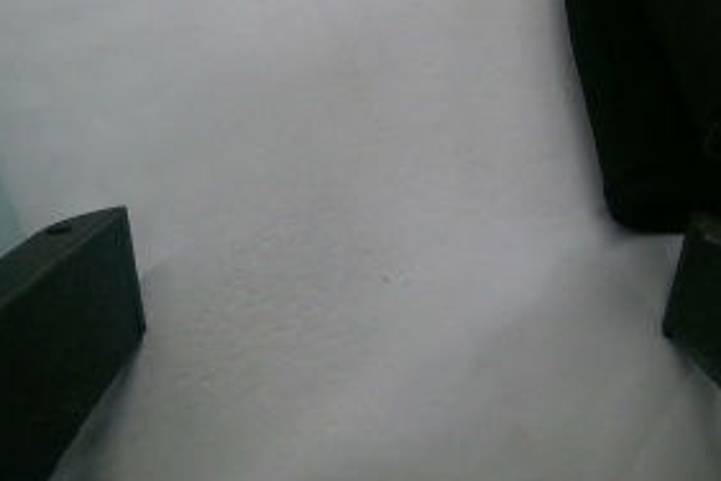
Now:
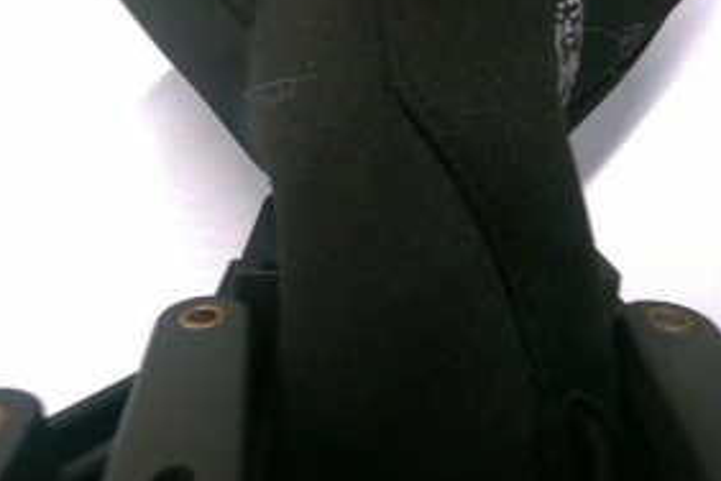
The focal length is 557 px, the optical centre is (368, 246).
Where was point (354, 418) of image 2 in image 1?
out of view
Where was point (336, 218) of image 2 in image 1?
out of view
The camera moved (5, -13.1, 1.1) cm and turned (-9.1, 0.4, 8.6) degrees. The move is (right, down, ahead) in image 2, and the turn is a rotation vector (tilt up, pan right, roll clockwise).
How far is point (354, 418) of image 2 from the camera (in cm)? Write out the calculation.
Match in image 1: out of view, so can't triangulate
Depth by eye: about 7.0 cm
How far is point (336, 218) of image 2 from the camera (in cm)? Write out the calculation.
Match in image 1: out of view, so can't triangulate
Depth by eye: about 7.3 cm
